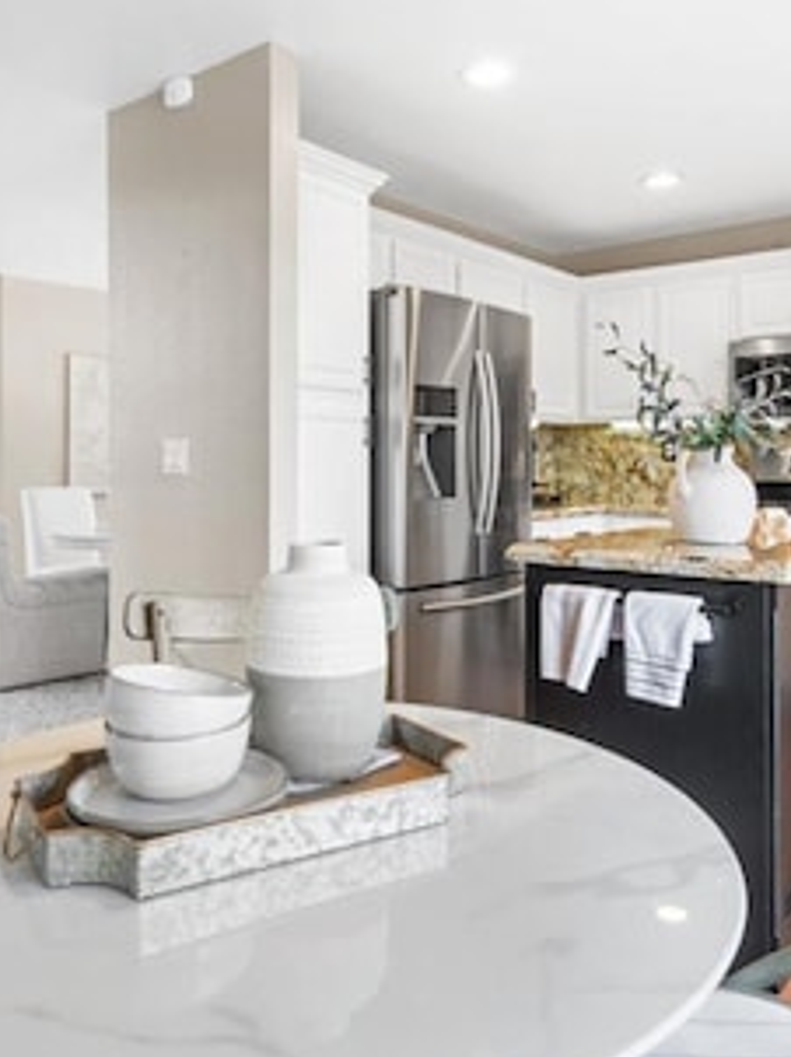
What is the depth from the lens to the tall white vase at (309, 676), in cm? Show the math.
Edges: (316, 540), (316, 783)
Real size across the view ≈ 26.6 cm
Size in the image = 783 − 540 = 243 px
Focal length ≈ 930 px
Depth = focal length × real size / size in the image = 930 × 26.6 / 243 = 101.8 cm
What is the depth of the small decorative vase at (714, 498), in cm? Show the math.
Edges: (716, 449), (716, 548)
Real size across the view ≈ 25.3 cm
Size in the image = 548 − 449 = 99 px
Depth = focal length × real size / size in the image = 930 × 25.3 / 99 = 237.7 cm
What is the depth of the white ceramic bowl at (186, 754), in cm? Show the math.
Edges: (104, 750), (249, 743)
Real size across the view ≈ 14.5 cm
Size in the image = √((249 − 104)² + (750 − 743)²) = 145 px
Depth = focal length × real size / size in the image = 930 × 14.5 / 145 = 93.0 cm
